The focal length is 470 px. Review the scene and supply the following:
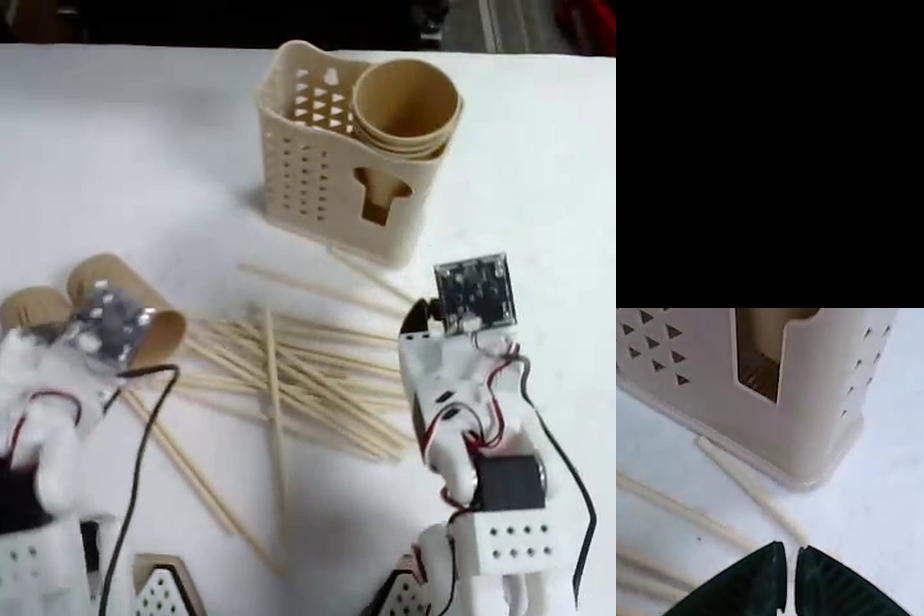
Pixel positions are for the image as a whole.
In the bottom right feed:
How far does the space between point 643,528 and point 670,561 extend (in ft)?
0.079

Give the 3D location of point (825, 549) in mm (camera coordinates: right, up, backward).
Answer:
(30, -47, -247)

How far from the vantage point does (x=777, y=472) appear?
0.265m

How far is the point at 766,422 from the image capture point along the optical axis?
23.6cm

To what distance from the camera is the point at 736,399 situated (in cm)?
23.7

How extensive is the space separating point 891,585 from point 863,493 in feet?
0.187

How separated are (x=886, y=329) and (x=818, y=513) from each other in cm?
10.4

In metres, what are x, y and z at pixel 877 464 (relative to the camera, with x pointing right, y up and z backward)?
(0.065, -0.002, -0.279)

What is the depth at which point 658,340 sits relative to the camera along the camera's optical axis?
0.783 feet

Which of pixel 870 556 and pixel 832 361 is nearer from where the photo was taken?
pixel 832 361

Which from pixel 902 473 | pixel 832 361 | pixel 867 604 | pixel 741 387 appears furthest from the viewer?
pixel 902 473

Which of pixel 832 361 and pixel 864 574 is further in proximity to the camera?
pixel 864 574

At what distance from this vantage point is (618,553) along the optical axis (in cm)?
24.2

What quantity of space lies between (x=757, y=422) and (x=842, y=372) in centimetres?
6.5

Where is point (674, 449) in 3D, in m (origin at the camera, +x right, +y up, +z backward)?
(-0.055, 0.007, -0.279)

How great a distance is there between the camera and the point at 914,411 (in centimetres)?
30.4

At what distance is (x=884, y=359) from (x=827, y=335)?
0.570 ft

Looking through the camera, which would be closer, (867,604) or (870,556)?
(867,604)

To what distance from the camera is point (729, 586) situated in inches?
4.65

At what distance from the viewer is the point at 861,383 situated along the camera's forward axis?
225 millimetres

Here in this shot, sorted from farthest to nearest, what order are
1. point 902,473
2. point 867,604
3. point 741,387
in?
point 902,473
point 741,387
point 867,604

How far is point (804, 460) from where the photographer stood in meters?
0.245
